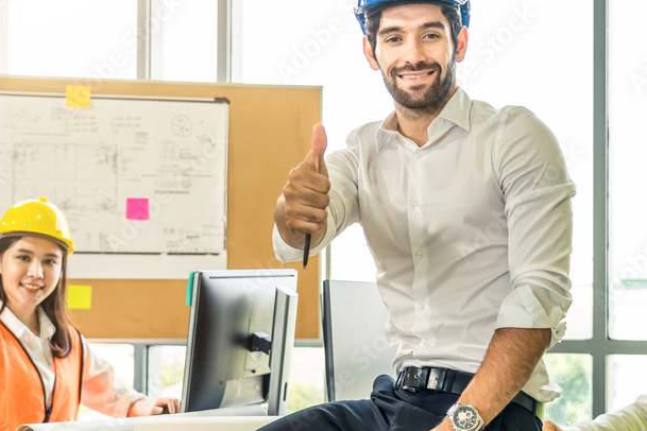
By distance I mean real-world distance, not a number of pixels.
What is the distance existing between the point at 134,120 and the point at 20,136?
49 cm

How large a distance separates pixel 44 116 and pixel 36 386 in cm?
143

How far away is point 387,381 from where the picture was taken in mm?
1784

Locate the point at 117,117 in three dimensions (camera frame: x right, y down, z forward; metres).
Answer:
(-0.90, -0.43, 3.80)

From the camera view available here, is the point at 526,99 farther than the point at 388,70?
Yes

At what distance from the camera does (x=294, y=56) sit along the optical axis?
13.3ft

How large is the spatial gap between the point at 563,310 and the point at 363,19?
2.53ft

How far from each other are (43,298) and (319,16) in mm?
1887

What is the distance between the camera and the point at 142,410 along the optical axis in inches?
106

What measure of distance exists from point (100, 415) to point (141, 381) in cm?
94

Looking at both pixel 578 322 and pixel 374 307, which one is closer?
pixel 374 307

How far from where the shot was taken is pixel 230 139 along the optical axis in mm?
3781

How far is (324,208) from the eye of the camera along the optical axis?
1646 millimetres

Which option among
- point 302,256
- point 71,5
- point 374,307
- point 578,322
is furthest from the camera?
point 71,5

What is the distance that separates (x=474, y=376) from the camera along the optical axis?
1.52 metres

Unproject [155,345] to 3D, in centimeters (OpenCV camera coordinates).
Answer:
(-78, 61, 399)

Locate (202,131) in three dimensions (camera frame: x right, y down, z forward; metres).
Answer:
(-0.53, -0.37, 3.79)

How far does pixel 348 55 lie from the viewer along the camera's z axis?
3.97 metres

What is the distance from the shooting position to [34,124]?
149 inches

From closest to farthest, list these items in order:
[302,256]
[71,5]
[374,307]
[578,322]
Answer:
1. [302,256]
2. [374,307]
3. [578,322]
4. [71,5]

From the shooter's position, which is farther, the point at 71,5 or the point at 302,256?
the point at 71,5

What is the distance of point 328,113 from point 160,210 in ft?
2.92

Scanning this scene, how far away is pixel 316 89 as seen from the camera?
12.4 ft
